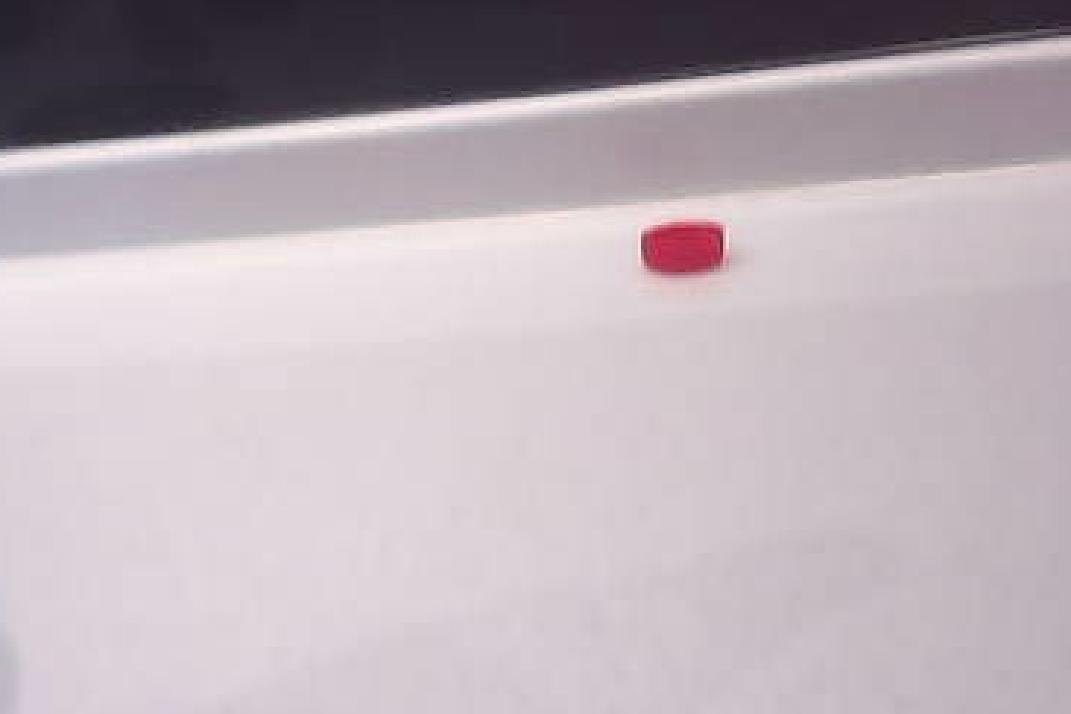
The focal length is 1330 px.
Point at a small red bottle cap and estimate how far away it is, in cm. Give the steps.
Location: (683, 247)
Opposite edges: (639, 248), (727, 248)
Apparent span = 727 - 639 = 88 px
Actual span ~ 3.5 cm
Distance from the camera = focal length * actual span / apparent span = 1330 * 3.5 / 88 = 52.9 cm
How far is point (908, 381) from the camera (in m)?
0.430
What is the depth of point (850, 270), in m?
0.529
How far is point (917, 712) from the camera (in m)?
0.285
